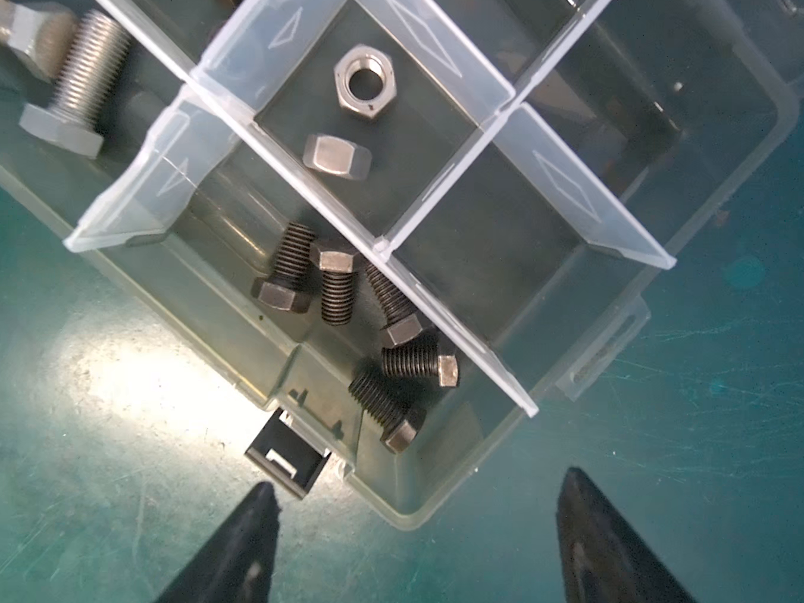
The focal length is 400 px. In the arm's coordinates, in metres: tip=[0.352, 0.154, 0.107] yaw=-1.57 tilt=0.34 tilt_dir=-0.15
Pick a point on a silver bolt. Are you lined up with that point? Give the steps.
Silver bolt: pixel (35, 28)
Going straight down, the gripper lands at: (388, 386)
Offset right in the image ≈ -0.122 m
Offset up in the image ≈ 0.125 m
Image right, in the arm's axes = (cos(yaw), sin(yaw)) = (cos(-1.57), sin(-1.57)) = (0.001, -1.000)
Image up, in the arm's axes = (-sin(yaw), cos(yaw)) = (1.000, 0.001)
Move = offset right × image right + offset up × image up = -0.122 × (0.001, -1.000) + 0.125 × (1.000, 0.001) = (0.125, 0.122) m
New position = tip + move = (0.352, 0.154) + (0.125, 0.122) = (0.477, 0.276) m
Length of the move = √(0.125² + 0.122²) = 0.175 m
Lined up (within 0.02 m)? 0.175 ≥ 0.02, so no
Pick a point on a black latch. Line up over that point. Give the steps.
Black latch: pixel (281, 450)
Going straight down, the gripper lands at: (388, 386)
Offset right in the image ≈ -0.039 m
Offset up in the image ≈ -0.008 m
Image right, in the arm's axes = (cos(yaw), sin(yaw)) = (cos(-1.57), sin(-1.57)) = (0.001, -1.000)
Image up, in the arm's axes = (-sin(yaw), cos(yaw)) = (1.000, 0.001)
Move = offset right × image right + offset up × image up = -0.039 × (0.001, -1.000) + (-0.008) × (1.000, 0.001) = (-0.008, 0.039) m
New position = tip + move = (0.352, 0.154) + (-0.008, 0.039) = (0.344, 0.193) m
Length of the move = √((-0.008)² + 0.039²) = 0.040 m
Already lined up (within 0.02 m)? 0.040 ≥ 0.02, so no
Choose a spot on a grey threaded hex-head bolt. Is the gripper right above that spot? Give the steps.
Grey threaded hex-head bolt: pixel (62, 123)
Going straight down, the gripper lands at: (388, 386)
Offset right in the image ≈ -0.120 m
Offset up in the image ≈ 0.098 m
Image right, in the arm's axes = (cos(yaw), sin(yaw)) = (cos(-1.57), sin(-1.57)) = (0.001, -1.000)
Image up, in the arm's axes = (-sin(yaw), cos(yaw)) = (1.000, 0.001)
Move = offset right × image right + offset up × image up = -0.120 × (0.001, -1.000) + 0.098 × (1.000, 0.001) = (0.098, 0.120) m
New position = tip + move = (0.352, 0.154) + (0.098, 0.120) = (0.450, 0.274) m
Length of the move = √(0.098² + 0.120²) = 0.155 m
Lined up (within 0.02 m)? 0.155 ≥ 0.02, so no
